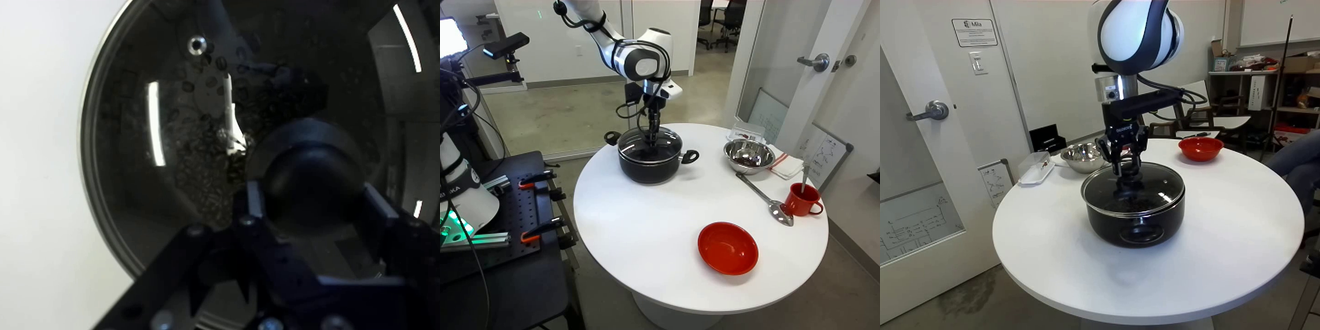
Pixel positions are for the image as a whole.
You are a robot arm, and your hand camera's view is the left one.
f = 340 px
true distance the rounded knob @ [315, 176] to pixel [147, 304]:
3.6 in.
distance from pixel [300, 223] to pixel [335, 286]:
2.4 in.
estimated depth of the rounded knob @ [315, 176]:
5.8 in.
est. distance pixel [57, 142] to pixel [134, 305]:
10.7 in.
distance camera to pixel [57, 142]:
12.7 in.
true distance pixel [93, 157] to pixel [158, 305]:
5.7 in.
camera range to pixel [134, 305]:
3.5 in.
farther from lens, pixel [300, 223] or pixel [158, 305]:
Pixel [300, 223].
